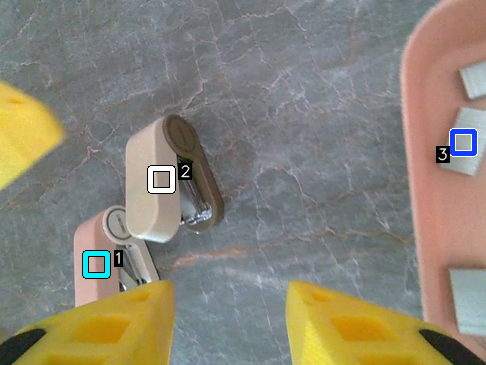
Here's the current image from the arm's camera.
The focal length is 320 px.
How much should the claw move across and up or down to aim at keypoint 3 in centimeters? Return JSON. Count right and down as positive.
{"right_cm": 8.9, "down_cm": -3.2}
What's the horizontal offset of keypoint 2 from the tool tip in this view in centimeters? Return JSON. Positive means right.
{"right_cm": -3.3}
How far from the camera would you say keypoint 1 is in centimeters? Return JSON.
{"answer_cm": 18.1}
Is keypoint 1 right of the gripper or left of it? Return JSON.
{"answer": "left"}
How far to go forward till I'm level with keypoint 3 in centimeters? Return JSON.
{"answer_cm": 4.4}
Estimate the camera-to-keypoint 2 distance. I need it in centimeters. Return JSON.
{"answer_cm": 15.1}
